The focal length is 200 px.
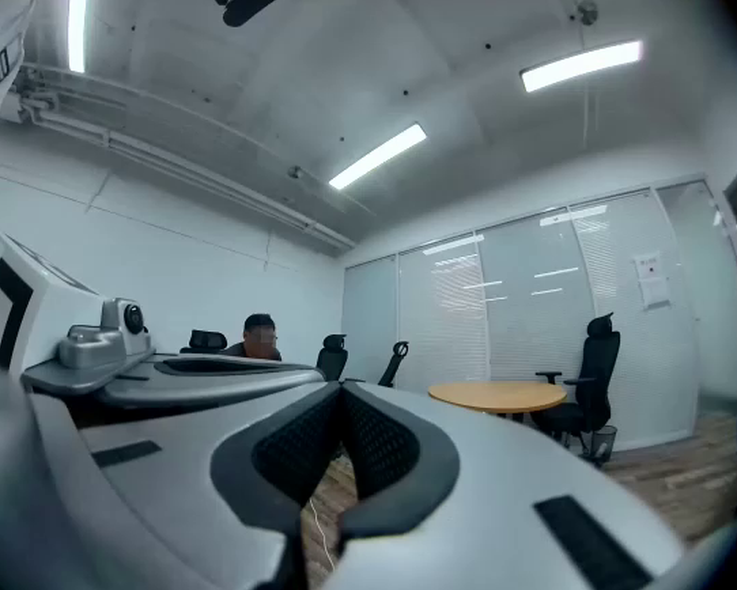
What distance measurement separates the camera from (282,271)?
2.878 meters

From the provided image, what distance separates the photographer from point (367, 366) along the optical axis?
286.5cm

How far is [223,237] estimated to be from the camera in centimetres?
229.7

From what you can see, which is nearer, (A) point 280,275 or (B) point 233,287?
(B) point 233,287

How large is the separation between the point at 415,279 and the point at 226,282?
8.115 ft

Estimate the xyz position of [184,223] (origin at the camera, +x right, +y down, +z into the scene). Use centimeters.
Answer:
(-232.2, -89.4, 190.6)

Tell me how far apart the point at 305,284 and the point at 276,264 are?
55.1 cm

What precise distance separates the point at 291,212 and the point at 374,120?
163.7 cm

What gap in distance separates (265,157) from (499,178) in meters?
3.127

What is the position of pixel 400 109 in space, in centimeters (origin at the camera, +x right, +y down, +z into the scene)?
(44.0, -219.8, 191.5)

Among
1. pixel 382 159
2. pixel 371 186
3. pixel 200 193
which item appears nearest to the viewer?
pixel 382 159

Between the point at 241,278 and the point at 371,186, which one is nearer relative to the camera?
the point at 241,278

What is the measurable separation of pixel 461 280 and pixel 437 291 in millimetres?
317

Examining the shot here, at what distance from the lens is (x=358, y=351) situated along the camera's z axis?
3.024m

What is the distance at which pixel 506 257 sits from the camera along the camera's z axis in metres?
1.959

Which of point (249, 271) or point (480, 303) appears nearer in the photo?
point (480, 303)

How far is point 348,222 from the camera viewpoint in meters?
3.798

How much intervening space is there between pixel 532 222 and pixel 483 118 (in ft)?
4.556

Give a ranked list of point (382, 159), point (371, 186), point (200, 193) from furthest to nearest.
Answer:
point (371, 186) → point (200, 193) → point (382, 159)

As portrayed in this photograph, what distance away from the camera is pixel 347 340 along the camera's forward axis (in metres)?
3.211

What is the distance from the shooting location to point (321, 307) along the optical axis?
10.616 feet

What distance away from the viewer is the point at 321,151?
8.273 feet

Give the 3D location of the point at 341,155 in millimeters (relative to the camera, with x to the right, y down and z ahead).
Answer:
(-352, -2042, 2607)
